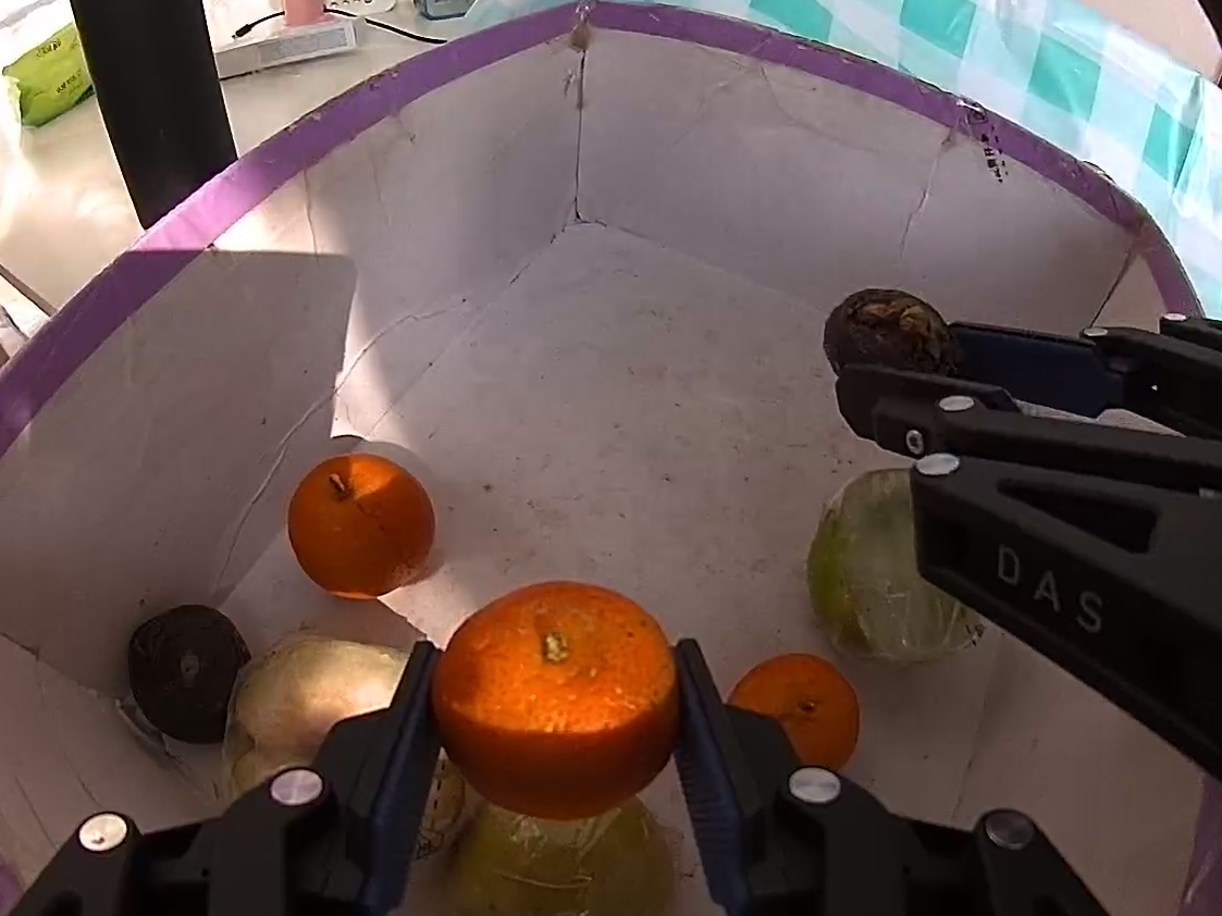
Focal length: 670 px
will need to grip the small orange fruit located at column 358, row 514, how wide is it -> About 1.7 inches across.
